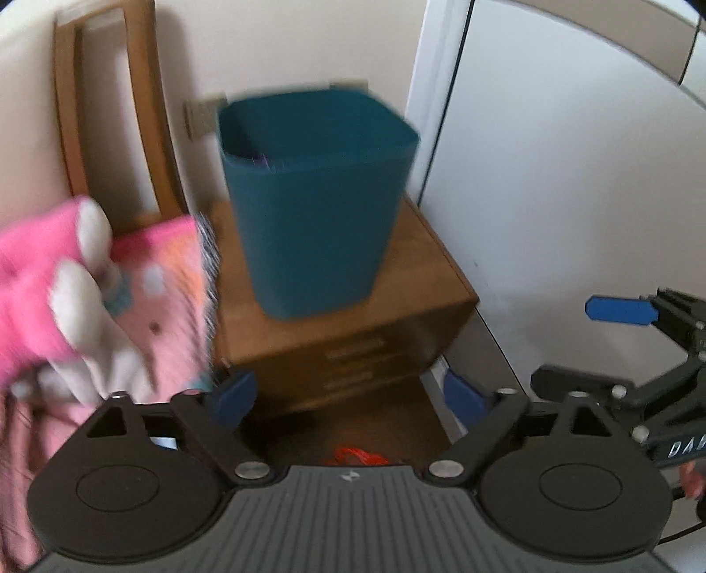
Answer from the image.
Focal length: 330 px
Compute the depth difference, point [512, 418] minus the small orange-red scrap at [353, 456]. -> -73.9 centimeters
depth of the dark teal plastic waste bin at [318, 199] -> 30.9 centimeters
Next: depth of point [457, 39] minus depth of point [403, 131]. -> 13.0 centimeters
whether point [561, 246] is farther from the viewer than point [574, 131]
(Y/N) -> Y
